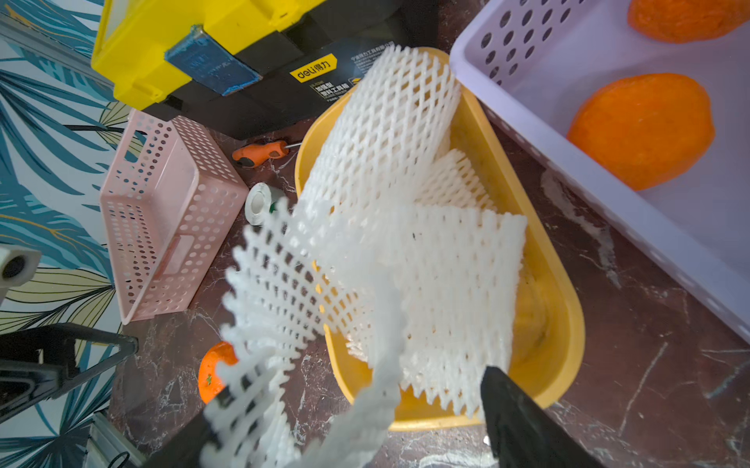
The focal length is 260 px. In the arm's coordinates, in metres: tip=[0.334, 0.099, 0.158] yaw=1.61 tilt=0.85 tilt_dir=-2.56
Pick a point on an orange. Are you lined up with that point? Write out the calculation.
Orange: at (641, 127)
Where the gripper would land, going straight down: (426, 352)
Gap right in the picture ≈ 0.115 m
Gap up in the picture ≈ 0.113 m
Picture right, in the arm's axes = (cos(yaw), sin(yaw)) = (cos(1.61), sin(1.61)) = (-0.039, 0.999)
Picture up, in the arm's axes = (-sin(yaw), cos(yaw)) = (-0.999, -0.039)
Move = gap right · picture right + gap up · picture up = 0.115 · (-0.039, 0.999) + 0.113 · (-0.999, -0.039) = (-0.117, 0.110) m
New position = tip + move = (0.334, 0.099) + (-0.117, 0.110) = (0.217, 0.209) m
Length of the move = √((-0.117)² + 0.110²) = 0.161 m
Lined up (within 0.02 m)? 0.161 ≥ 0.02, so no
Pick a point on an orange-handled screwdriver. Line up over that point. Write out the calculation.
Orange-handled screwdriver: at (254, 155)
Where the gripper would land, going straight down: (426, 352)
Gap right in the picture ≈ -0.261 m
Gap up in the picture ≈ 0.211 m
Picture right, in the arm's axes = (cos(yaw), sin(yaw)) = (cos(1.61), sin(1.61)) = (-0.039, 0.999)
Picture up, in the arm's axes = (-sin(yaw), cos(yaw)) = (-0.999, -0.039)
Move = gap right · picture right + gap up · picture up = -0.261 · (-0.039, 0.999) + 0.211 · (-0.999, -0.039) = (-0.201, -0.269) m
New position = tip + move = (0.334, 0.099) + (-0.201, -0.269) = (0.133, -0.170) m
Length of the move = √((-0.201)² + (-0.269)²) = 0.336 m
Already lined up (within 0.02 m)? 0.336 ≥ 0.02, so no
